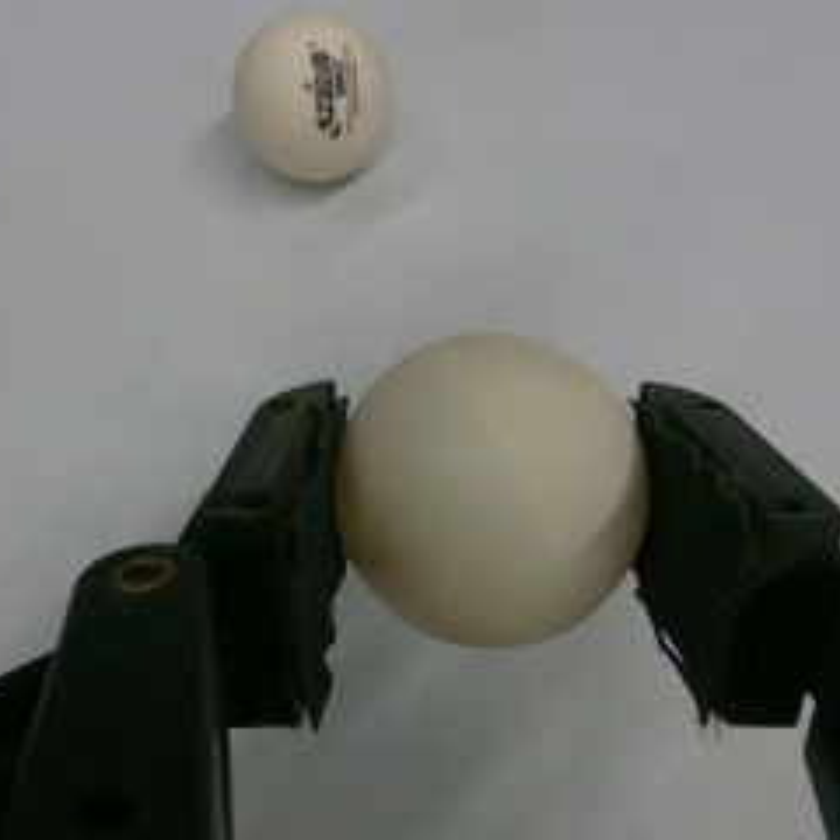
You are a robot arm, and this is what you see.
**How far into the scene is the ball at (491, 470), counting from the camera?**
8.4 cm.

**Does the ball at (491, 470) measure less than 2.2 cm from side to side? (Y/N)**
N

